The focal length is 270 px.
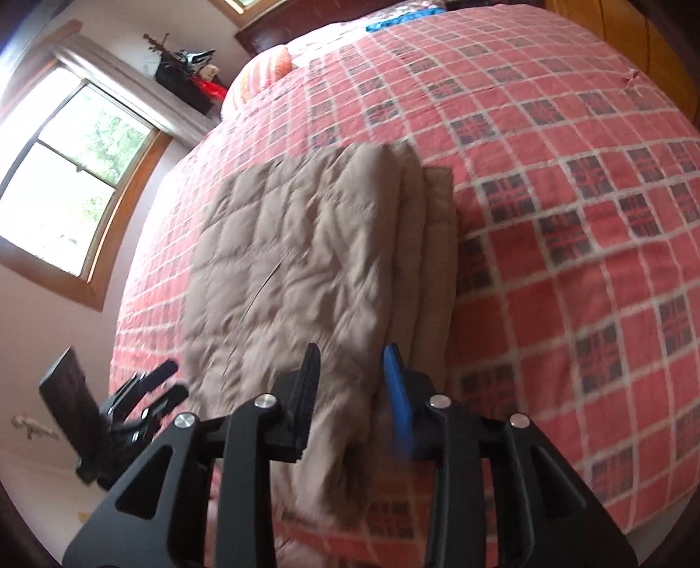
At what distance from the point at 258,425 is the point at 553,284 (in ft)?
0.705

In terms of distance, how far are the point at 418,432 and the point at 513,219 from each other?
0.203 meters

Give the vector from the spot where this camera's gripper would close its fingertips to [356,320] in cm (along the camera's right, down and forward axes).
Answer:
(0.2, -1.7, 2.4)

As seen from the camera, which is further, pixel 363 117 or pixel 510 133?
pixel 363 117

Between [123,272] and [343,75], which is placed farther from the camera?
[123,272]

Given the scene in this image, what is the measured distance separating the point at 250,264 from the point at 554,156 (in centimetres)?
31.4

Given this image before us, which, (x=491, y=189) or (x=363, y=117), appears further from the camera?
(x=363, y=117)

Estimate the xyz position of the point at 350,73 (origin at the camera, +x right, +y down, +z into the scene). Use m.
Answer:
(-0.003, -0.440, 0.427)

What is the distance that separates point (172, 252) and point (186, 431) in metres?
0.626

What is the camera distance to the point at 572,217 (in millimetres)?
172

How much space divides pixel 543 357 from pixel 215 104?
269.2cm

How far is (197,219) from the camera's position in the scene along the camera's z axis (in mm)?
516

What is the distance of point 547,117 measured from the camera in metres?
0.205

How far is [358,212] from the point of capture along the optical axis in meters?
0.170

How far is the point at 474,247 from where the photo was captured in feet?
0.680

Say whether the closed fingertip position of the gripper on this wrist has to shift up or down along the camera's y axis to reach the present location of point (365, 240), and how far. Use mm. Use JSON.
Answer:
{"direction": "up", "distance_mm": 65}

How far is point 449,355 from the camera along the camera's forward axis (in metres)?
0.190

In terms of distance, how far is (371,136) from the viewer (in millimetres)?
315

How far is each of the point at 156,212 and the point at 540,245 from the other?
1051 millimetres

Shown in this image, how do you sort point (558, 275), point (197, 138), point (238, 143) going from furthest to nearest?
point (197, 138) > point (238, 143) > point (558, 275)

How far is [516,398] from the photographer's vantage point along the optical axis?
0.157m

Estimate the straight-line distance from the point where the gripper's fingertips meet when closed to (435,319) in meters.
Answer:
0.069

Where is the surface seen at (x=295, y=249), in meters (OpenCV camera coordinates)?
(-0.040, -0.026, 0.188)

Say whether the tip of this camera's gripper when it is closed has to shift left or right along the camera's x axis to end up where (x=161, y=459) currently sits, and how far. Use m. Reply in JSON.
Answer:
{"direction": "left", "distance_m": 0.058}

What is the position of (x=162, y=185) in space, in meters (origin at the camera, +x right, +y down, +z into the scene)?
(-0.787, -0.418, 0.853)

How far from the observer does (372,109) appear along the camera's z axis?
0.341 meters

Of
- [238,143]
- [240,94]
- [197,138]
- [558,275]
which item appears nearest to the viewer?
[558,275]
